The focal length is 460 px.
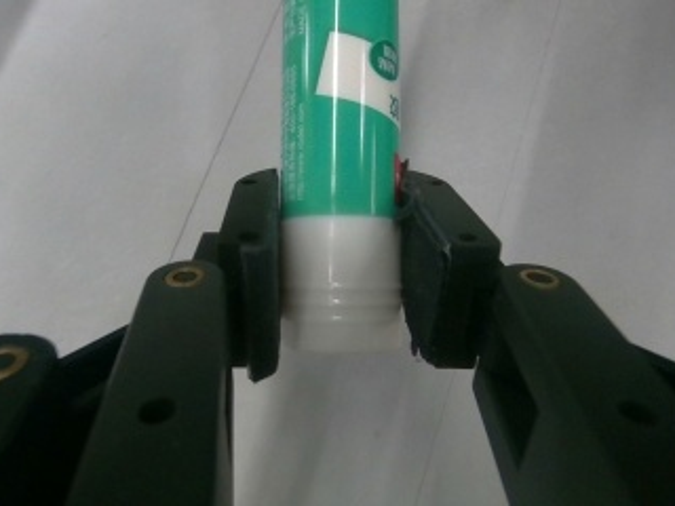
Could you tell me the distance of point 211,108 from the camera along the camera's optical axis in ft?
0.490

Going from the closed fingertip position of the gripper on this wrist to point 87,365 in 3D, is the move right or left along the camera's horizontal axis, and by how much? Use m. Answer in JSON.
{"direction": "left", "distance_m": 0.035}

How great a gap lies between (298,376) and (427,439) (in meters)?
0.041

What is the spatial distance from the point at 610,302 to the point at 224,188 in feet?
0.408

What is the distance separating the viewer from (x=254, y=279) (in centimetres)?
7.2

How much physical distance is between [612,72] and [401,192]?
119 millimetres

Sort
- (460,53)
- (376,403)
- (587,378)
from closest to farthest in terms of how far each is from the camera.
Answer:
(587,378)
(376,403)
(460,53)

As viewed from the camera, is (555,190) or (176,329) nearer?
(176,329)

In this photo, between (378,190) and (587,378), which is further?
(378,190)

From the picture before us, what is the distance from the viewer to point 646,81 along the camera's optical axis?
0.527ft

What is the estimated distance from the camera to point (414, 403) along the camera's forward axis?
0.135 m

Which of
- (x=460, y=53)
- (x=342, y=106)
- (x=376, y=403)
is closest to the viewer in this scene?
(x=342, y=106)

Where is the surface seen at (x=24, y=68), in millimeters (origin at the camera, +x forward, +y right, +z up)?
(149, -107, 63)

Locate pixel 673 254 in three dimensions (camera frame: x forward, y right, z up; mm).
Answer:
(149, 104, 0)

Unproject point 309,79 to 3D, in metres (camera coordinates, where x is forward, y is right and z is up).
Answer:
(0.082, -0.005, 0.031)

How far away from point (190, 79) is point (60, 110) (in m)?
0.045

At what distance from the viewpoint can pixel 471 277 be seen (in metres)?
0.074

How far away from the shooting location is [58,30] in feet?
0.499

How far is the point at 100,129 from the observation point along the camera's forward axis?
0.146 m

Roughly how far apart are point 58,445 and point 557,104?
16.6 cm

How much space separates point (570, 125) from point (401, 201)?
10.0 centimetres

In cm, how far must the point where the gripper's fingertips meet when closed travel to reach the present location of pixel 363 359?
4.7

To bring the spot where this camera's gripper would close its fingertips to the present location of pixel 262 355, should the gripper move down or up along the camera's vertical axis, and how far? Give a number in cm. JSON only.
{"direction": "down", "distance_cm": 2.2}

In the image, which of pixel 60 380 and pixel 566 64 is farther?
pixel 566 64

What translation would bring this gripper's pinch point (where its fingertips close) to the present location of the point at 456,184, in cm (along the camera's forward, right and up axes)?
(4.1, 4.1, 1.7)

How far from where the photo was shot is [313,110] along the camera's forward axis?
8.1 cm

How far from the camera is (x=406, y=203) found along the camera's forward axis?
86mm
